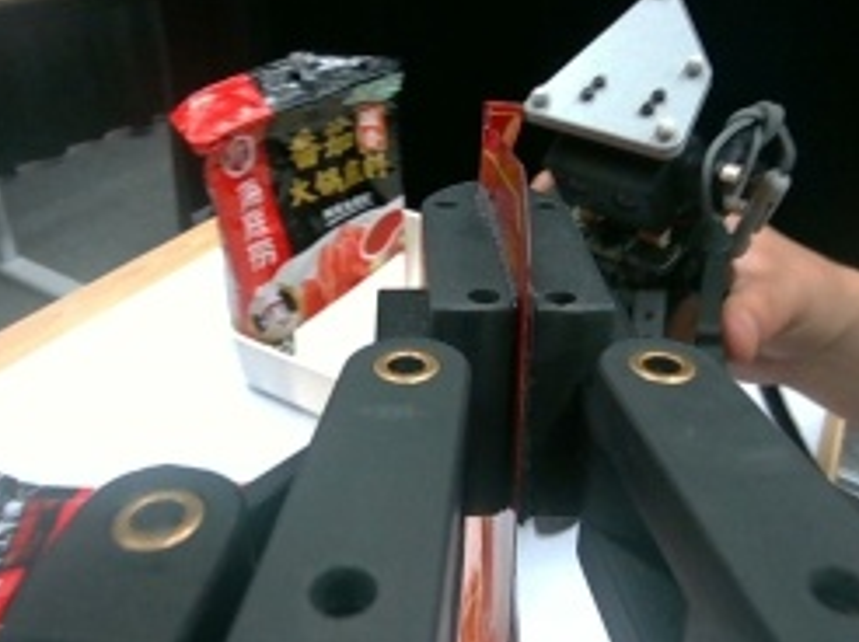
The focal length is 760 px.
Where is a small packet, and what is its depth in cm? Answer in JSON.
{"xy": [288, 127], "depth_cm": 46.0}
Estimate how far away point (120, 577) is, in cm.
5.1
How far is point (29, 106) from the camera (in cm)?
233.6
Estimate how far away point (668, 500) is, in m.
0.061
